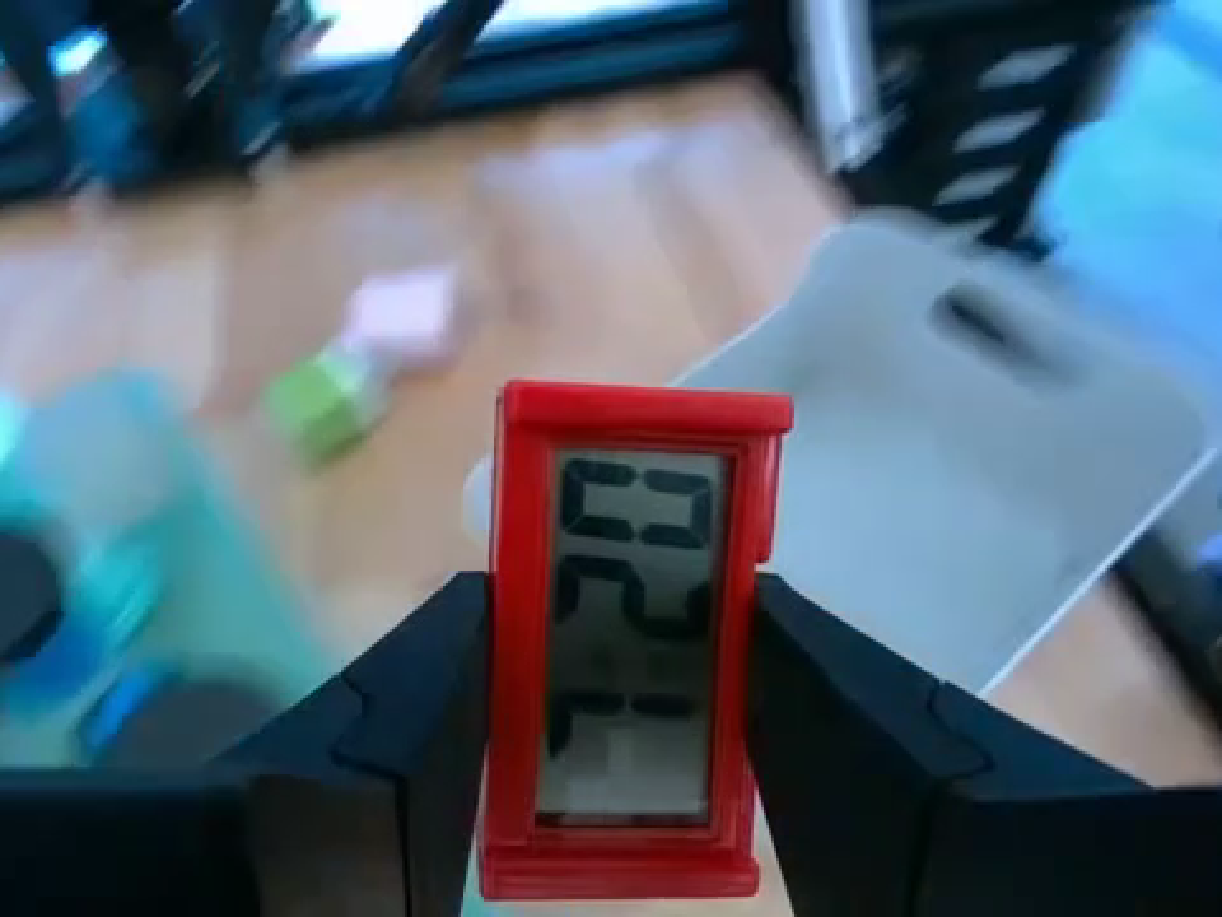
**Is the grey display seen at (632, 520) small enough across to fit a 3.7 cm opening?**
Yep

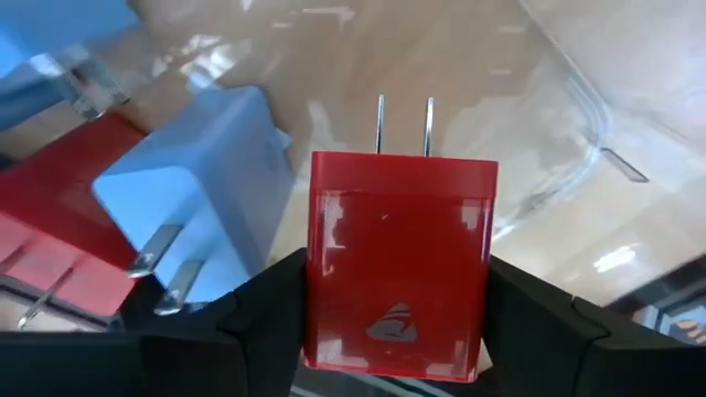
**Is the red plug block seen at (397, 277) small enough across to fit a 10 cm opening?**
Yep

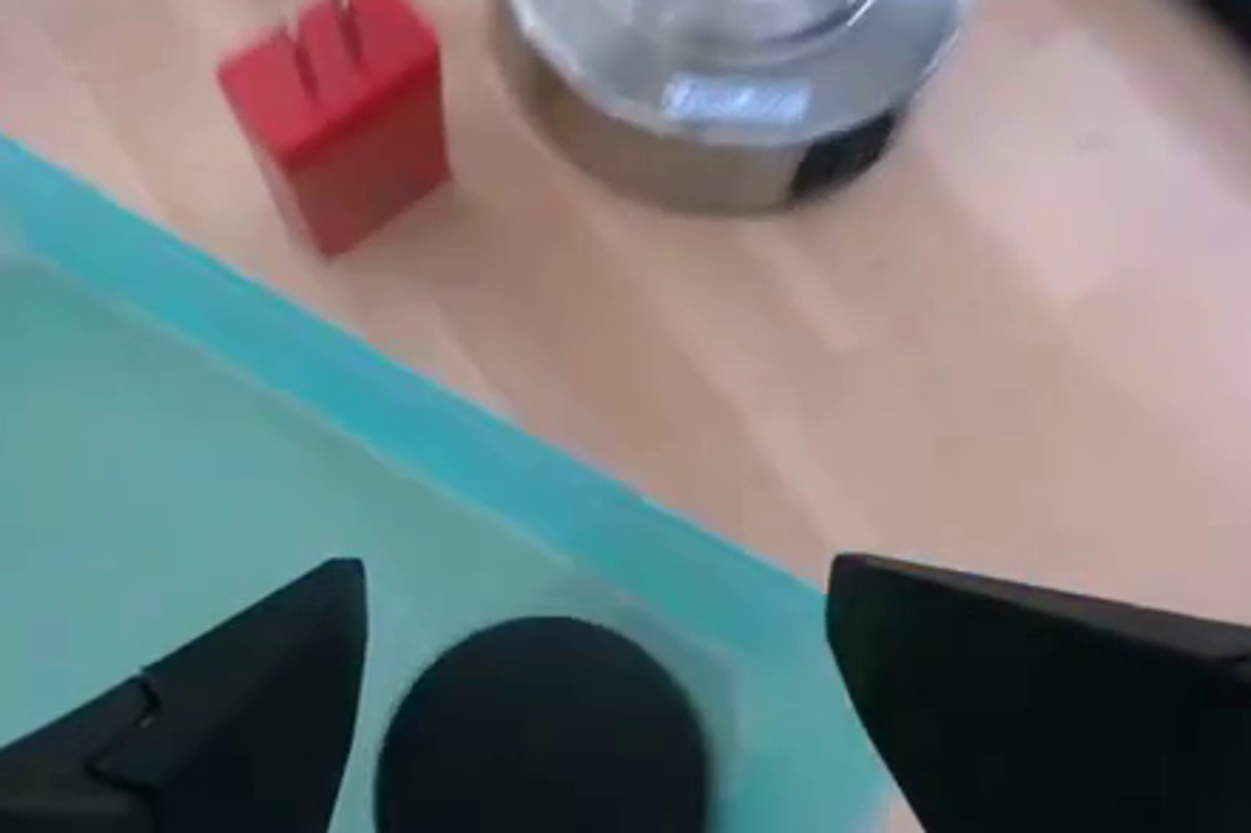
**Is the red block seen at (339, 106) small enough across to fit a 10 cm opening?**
Yep

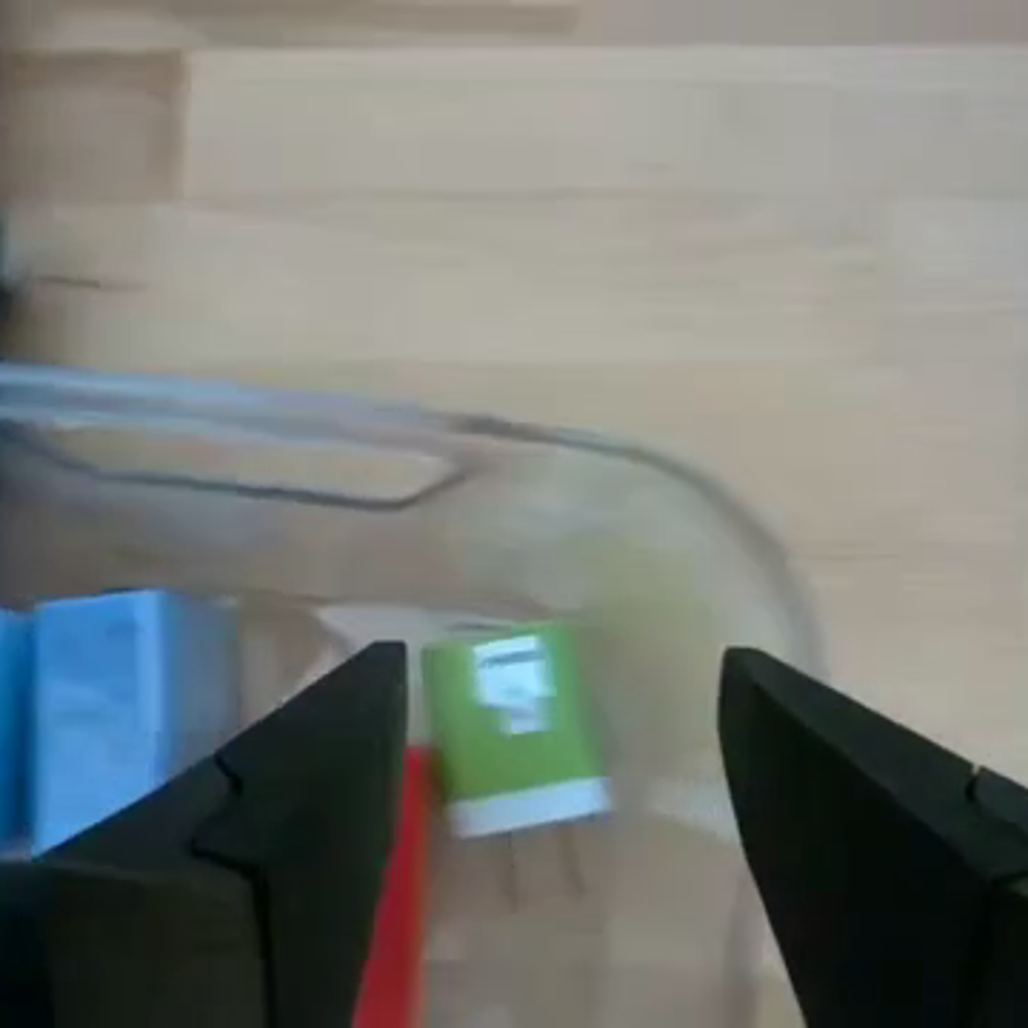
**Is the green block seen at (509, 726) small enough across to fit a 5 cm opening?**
Yep

